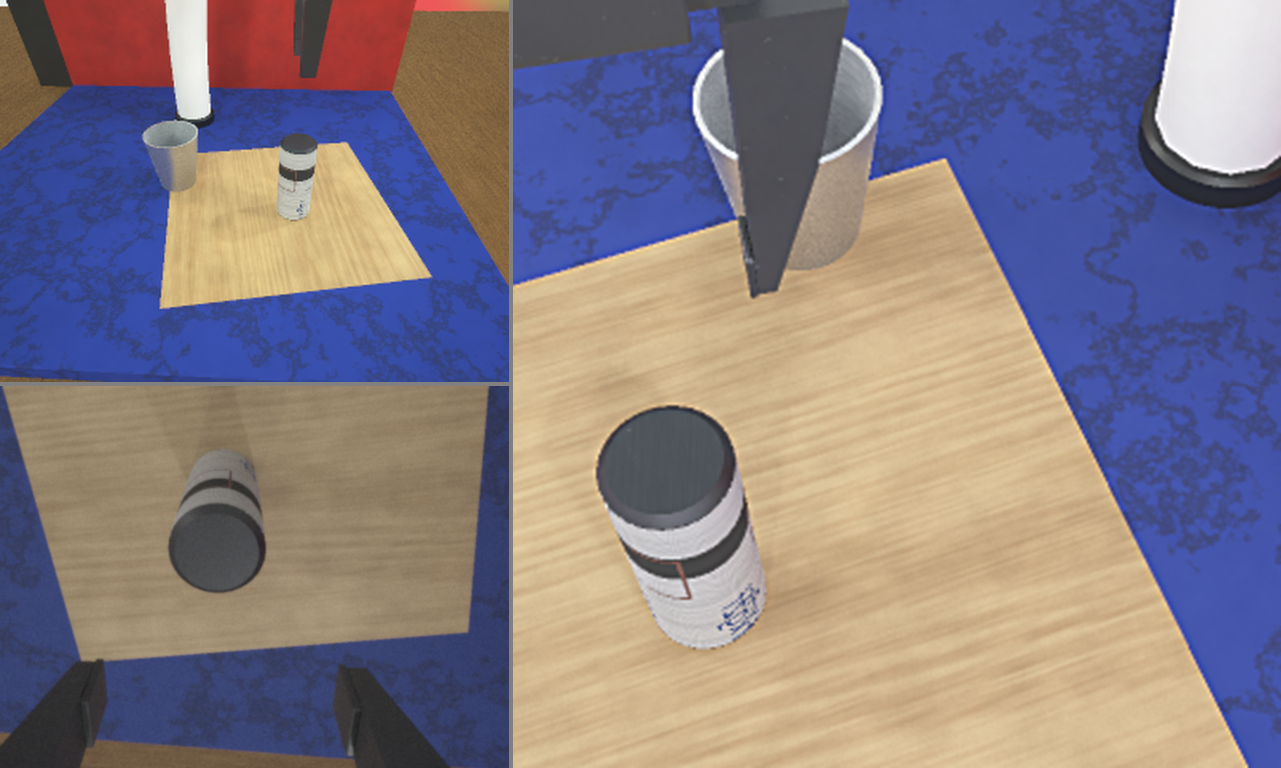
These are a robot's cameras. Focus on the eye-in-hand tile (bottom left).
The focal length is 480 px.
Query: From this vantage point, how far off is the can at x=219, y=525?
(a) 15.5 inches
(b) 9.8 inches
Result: b
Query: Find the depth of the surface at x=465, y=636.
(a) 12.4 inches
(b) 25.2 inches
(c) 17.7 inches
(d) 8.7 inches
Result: c
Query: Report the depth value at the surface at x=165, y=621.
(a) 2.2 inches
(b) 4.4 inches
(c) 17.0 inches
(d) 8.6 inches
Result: c
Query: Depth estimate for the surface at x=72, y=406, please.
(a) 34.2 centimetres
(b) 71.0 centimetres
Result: a
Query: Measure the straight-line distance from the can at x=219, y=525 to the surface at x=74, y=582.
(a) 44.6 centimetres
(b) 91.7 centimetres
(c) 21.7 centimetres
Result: c
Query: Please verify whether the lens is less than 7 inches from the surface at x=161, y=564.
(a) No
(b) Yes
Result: a
